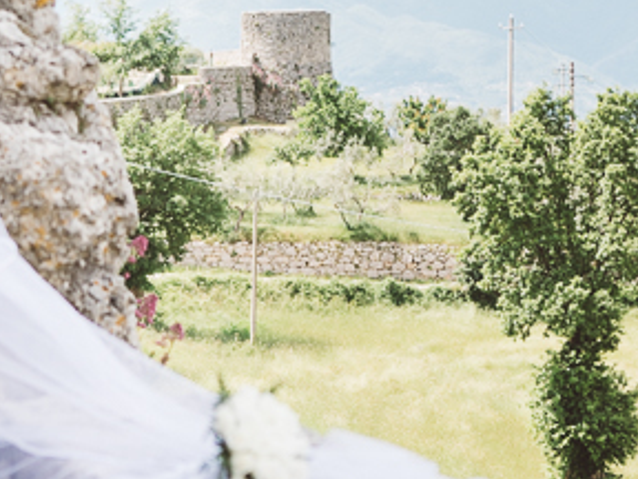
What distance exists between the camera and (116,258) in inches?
102

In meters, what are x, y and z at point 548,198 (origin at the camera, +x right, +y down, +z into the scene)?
(4.16, -0.79, 22.75)

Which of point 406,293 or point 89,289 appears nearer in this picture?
point 89,289

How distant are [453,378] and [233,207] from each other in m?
8.08

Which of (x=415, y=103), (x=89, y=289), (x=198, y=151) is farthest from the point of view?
(x=415, y=103)

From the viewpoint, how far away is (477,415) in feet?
87.7

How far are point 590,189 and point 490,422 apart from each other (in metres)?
6.48

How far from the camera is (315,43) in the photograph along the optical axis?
44240 millimetres

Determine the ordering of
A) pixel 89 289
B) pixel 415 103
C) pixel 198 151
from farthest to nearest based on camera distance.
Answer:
pixel 415 103 > pixel 198 151 > pixel 89 289

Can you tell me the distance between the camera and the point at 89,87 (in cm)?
268

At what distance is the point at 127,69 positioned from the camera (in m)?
42.3

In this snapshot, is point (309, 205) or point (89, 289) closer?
point (89, 289)

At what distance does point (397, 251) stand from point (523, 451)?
25.6 ft

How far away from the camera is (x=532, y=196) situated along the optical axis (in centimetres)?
2279

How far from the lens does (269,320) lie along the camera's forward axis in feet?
99.1

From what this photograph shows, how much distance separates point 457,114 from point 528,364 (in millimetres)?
13293

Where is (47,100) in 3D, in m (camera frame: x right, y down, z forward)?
(-0.60, -0.31, 2.58)

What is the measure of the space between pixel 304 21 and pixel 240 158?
319 inches

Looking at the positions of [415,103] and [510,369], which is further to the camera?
[415,103]

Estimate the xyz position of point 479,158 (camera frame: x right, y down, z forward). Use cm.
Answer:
(301, -157, 2326)

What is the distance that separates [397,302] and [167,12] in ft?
63.4

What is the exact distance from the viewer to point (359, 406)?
85.0 ft

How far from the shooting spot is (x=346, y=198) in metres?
35.4
